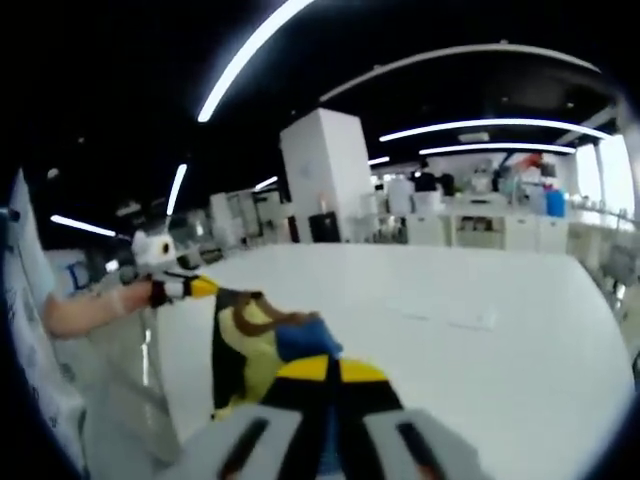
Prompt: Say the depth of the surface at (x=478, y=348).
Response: 0.31 meters

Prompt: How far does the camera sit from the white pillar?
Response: 2.89 meters

